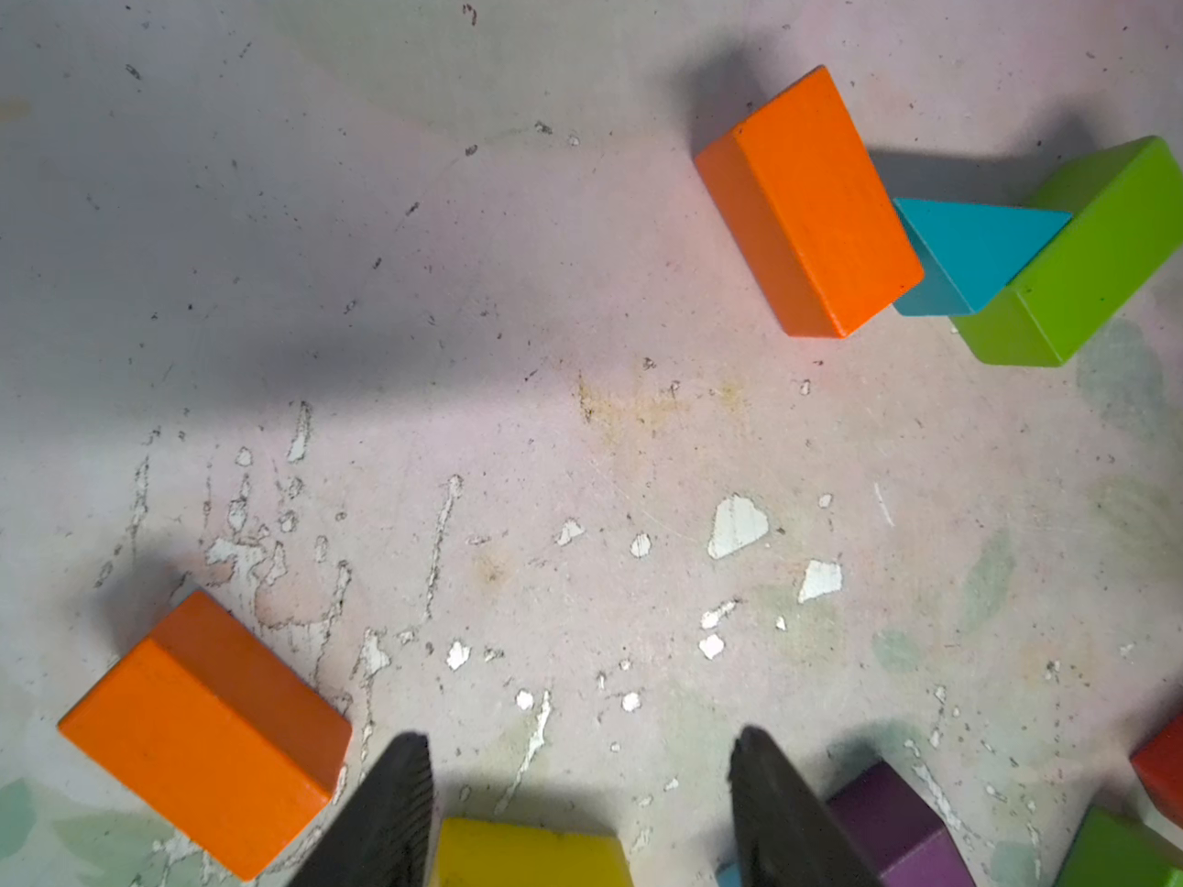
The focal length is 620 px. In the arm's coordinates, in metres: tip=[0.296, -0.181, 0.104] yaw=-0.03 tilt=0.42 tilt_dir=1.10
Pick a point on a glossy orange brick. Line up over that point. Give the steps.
Glossy orange brick: pixel (203, 722)
Where the gripper would land: (526, 528)
Error right in the image ≈ -0.081 m
Error up in the image ≈ -0.032 m
Image right, in the arm's axes = (cos(yaw), sin(yaw)) = (cos(-0.03), sin(-0.03)) = (1.000, -0.030)
Image up, in the arm's axes = (-sin(yaw), cos(yaw)) = (0.030, 1.000)
Move = error right × image right + error up × image up = -0.081 × (1.000, -0.030) + (-0.032) × (0.030, 1.000) = (-0.082, -0.030) m
Target = tip + move = (0.296, -0.181) + (-0.082, -0.030) = (0.214, -0.211) m
Length of the move = √((-0.082)² + (-0.030)²) = 0.087 m
Lined up already (within 0.02 m)? 0.087 ≥ 0.02, so no
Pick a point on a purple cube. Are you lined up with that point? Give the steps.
Purple cube: pixel (893, 828)
Where the gripper would land: (526, 528)
Error right in the image ≈ 0.111 m
Error up in the image ≈ -0.091 m
Image right, in the arm's axes = (cos(yaw), sin(yaw)) = (cos(-0.03), sin(-0.03)) = (1.000, -0.030)
Image up, in the arm's axes = (-sin(yaw), cos(yaw)) = (0.030, 1.000)
Move = error right × image right + error up × image up = 0.111 × (1.000, -0.030) + (-0.091) × (0.030, 1.000) = (0.108, -0.094) m
Target = tip + move = (0.296, -0.181) + (0.108, -0.094) = (0.404, -0.275) m
Length of the move = √(0.108² + (-0.094)²) = 0.143 m
Lined up (within 0.02 m)? 0.143 ≥ 0.02, so no
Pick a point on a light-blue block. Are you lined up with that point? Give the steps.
Light-blue block: pixel (979, 245)
Where the gripper would land: (526, 528)
Error right in the image ≈ 0.122 m
Error up in the image ≈ 0.076 m
Image right, in the arm's axes = (cos(yaw), sin(yaw)) = (cos(-0.03), sin(-0.03)) = (1.000, -0.030)
Image up, in the arm's axes = (-sin(yaw), cos(yaw)) = (0.030, 1.000)
Move = error right × image right + error up × image up = 0.122 × (1.000, -0.030) + 0.076 × (0.030, 1.000) = (0.124, 0.072) m
Target = tip + move = (0.296, -0.181) + (0.124, 0.072) = (0.420, -0.109) m
Length of the move = √(0.124² + 0.072²) = 0.143 m
Lined up (within 0.02 m)? 0.143 ≥ 0.02, so no
